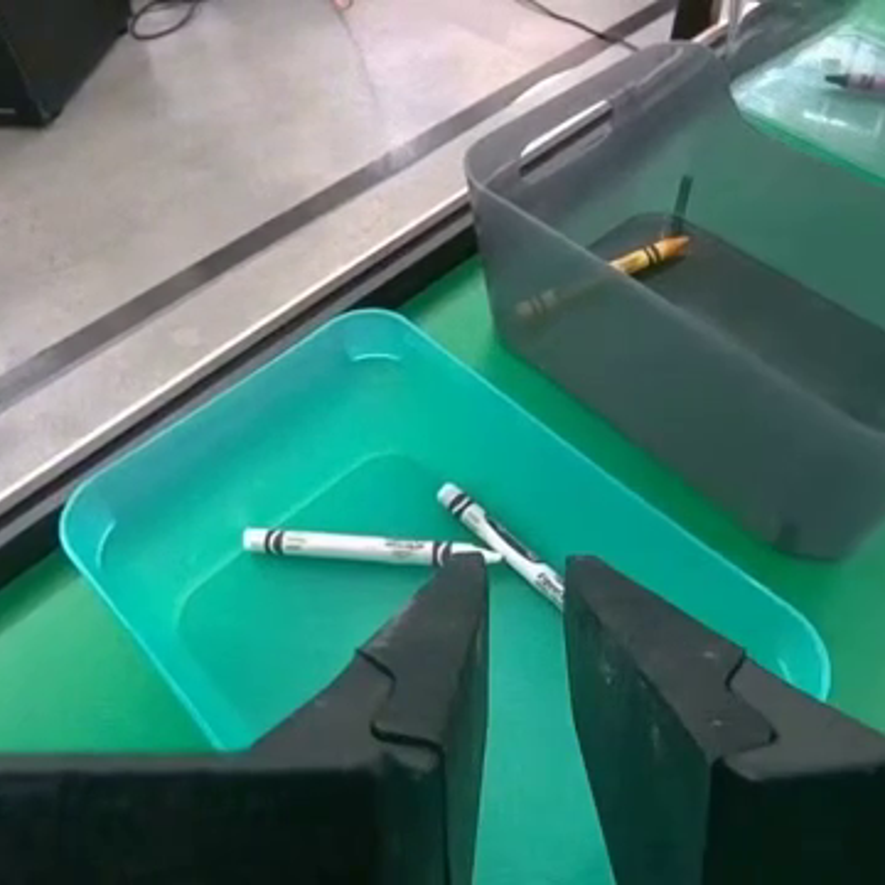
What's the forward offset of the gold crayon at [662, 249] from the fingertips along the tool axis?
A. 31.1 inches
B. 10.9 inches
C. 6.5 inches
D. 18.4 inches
B. 10.9 inches

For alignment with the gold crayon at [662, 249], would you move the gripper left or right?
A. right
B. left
A. right

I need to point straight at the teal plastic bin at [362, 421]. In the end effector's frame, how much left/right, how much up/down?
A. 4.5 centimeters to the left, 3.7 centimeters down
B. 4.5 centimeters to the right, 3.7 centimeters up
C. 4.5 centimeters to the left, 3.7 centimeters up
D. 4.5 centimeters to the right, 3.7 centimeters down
A. 4.5 centimeters to the left, 3.7 centimeters down

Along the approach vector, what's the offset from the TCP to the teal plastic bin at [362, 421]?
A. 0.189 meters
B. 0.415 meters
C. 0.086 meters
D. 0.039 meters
A. 0.189 meters

